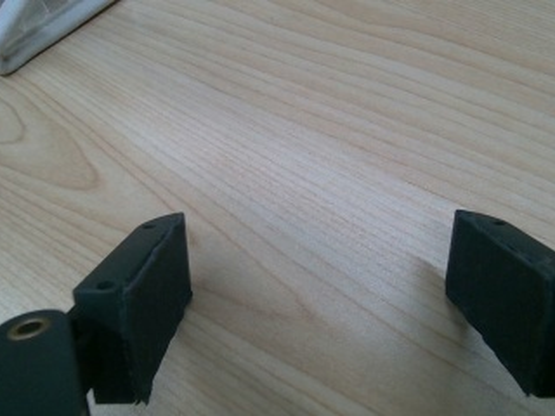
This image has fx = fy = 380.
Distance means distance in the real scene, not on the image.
### Can you measure the point at (316, 227) to the point at (231, 61)?
roughly 8 centimeters

### What distance separates the point at (509, 73) from the camera?
roughly 15 centimeters

### As seen in the photo, which lies farther from the camera: the point at (250, 311) or the point at (311, 125)?
the point at (311, 125)

### what depth is the point at (231, 61) at
roughly 15 centimeters

### Is the point at (339, 260) nearer than 4 centimeters to the camera or not?
no

### At what distance from the camera does the point at (84, 274) appear?
roughly 11 centimeters

### In this picture, how far from the camera is the point at (316, 227)?
roughly 11 centimeters

### What's the straight distance from the point at (250, 311) over to the point at (311, 125)?
roughly 7 centimeters

